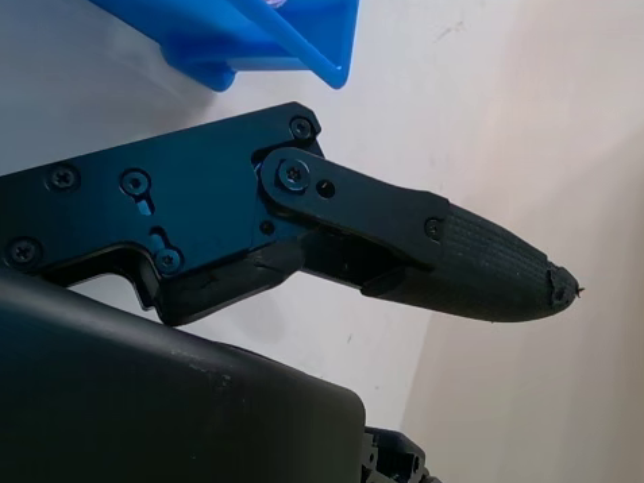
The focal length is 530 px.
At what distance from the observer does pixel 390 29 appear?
1.505 ft

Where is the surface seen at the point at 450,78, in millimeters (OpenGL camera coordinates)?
(148, 187, -614)

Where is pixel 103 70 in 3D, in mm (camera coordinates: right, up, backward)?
(-89, 69, -218)

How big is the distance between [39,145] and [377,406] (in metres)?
0.415

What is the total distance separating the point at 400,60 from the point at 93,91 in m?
0.330

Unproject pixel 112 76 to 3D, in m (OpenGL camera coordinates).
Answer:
(-0.087, 0.068, -0.222)

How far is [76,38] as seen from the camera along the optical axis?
207mm

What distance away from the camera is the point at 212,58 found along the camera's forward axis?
239 millimetres

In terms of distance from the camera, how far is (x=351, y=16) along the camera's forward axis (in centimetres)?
24.3

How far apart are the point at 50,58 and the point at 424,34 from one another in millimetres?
410

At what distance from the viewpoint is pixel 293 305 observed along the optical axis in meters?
0.366

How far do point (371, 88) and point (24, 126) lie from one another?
0.298m

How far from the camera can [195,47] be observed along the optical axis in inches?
9.45

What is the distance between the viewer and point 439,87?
0.584 m

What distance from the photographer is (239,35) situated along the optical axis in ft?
0.740

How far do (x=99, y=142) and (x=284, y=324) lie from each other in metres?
0.181

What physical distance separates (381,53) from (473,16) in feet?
0.944

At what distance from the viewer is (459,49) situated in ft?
2.070
